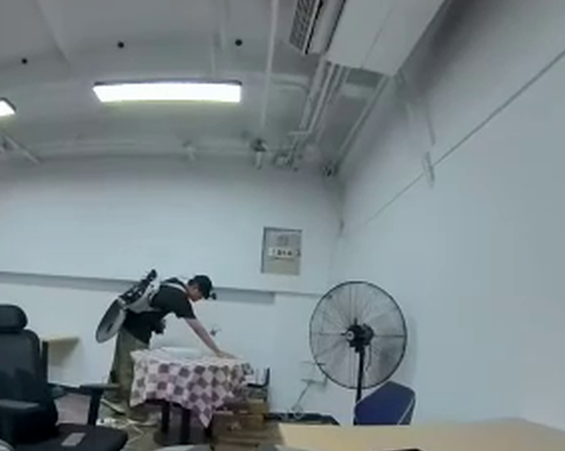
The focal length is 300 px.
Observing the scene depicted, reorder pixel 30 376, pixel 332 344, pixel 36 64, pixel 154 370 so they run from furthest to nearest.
pixel 36 64 → pixel 332 344 → pixel 154 370 → pixel 30 376

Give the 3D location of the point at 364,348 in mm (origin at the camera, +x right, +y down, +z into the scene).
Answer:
(597, 837, 1993)

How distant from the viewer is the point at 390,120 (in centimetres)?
259.5

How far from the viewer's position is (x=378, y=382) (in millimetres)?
1908

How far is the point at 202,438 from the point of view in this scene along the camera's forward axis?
2.058 meters

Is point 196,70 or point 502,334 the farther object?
point 196,70

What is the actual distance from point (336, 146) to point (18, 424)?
3.663 m

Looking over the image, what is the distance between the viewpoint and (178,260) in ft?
10.786

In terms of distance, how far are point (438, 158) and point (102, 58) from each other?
292.0 centimetres

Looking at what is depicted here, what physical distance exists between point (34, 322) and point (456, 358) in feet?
14.124

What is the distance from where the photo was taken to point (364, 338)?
1.987 meters

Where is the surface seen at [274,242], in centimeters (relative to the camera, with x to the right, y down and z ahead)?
(-8.9, 19.1, 349.8)

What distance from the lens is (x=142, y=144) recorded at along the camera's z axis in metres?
3.313

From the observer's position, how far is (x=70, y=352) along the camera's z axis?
2.851 meters

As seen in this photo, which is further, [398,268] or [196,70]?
[196,70]

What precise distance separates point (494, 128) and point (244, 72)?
201.0 centimetres

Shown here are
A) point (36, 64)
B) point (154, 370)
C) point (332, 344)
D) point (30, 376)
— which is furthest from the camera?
point (36, 64)

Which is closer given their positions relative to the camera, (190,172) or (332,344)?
(332,344)

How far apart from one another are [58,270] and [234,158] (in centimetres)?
257.7

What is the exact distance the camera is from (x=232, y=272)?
333.2cm

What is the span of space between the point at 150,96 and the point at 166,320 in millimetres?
2279

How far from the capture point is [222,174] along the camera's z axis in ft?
11.975

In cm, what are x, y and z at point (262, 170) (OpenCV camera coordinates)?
(-23.4, -67.1, 373.6)
